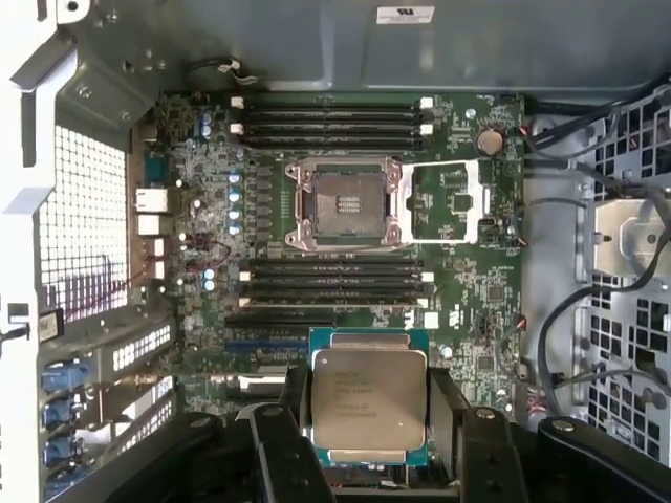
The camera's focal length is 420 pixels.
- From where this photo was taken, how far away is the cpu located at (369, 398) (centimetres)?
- approximately 15.4 centimetres
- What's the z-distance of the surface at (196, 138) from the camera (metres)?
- approximately 0.334 metres
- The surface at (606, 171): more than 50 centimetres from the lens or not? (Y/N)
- N
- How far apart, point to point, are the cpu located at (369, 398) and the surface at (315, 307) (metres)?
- approximately 0.184 metres
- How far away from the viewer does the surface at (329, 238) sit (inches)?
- approximately 13.2 inches
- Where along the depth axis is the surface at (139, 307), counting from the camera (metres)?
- approximately 0.307 metres
